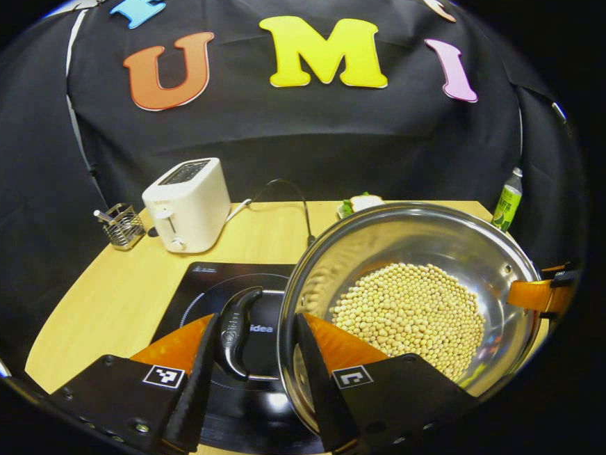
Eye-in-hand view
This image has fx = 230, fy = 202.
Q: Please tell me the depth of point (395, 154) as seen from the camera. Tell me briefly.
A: Close to 64 centimetres.
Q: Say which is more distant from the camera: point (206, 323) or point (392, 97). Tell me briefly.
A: Point (392, 97) is further.
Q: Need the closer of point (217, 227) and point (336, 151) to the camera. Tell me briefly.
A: Closer: point (217, 227)
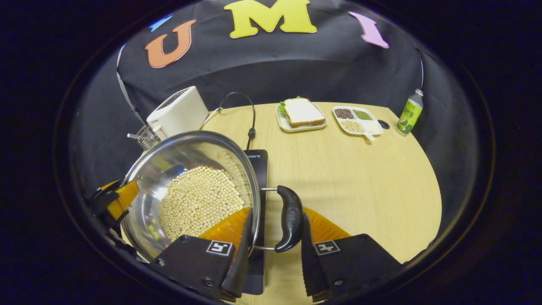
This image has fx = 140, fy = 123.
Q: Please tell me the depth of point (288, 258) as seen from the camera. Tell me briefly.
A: Close to 17 centimetres.
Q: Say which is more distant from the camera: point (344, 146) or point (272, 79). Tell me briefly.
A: Point (272, 79) is further.
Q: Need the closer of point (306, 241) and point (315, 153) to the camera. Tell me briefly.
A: Closer: point (306, 241)
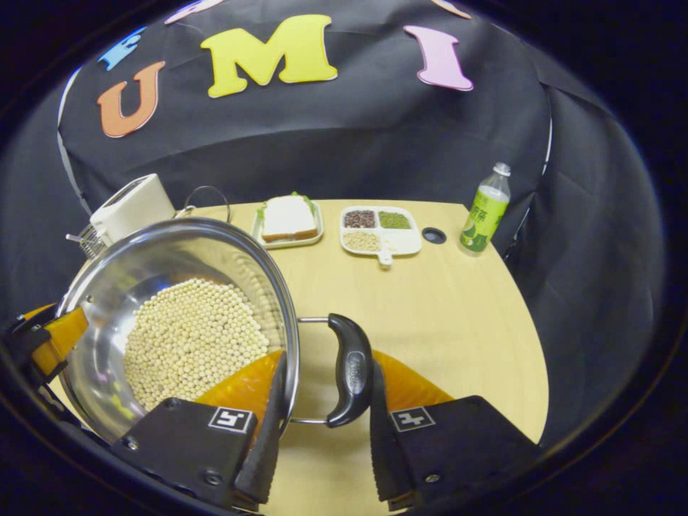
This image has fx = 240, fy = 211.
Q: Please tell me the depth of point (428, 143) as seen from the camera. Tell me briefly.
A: Close to 58 centimetres.
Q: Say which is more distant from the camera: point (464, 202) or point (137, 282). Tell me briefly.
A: Point (464, 202) is further.
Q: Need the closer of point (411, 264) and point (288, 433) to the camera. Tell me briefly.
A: Closer: point (288, 433)
